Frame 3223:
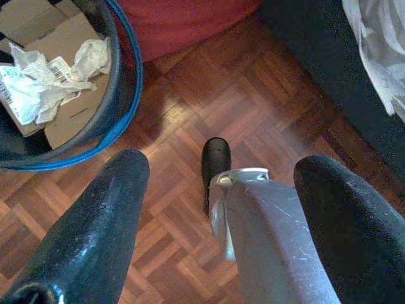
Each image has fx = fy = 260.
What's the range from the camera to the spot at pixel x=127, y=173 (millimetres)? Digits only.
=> 79
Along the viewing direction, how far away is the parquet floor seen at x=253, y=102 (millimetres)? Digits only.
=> 628
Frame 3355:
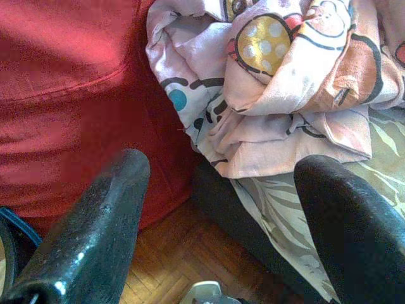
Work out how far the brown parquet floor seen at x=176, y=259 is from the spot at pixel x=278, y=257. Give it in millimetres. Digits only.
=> 256
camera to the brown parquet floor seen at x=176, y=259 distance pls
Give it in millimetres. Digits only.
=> 608
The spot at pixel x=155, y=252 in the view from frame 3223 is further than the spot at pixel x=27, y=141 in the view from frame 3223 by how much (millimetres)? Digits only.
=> 179
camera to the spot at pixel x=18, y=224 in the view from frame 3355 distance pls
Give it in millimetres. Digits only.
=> 362
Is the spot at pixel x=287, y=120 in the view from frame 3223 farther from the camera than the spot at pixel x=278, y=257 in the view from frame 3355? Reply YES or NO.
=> YES
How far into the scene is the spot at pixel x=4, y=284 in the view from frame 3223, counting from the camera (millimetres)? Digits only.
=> 617
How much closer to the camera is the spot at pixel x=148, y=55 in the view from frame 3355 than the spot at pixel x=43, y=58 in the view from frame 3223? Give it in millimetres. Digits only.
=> 131
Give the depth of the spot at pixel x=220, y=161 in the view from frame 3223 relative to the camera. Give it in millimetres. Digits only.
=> 605
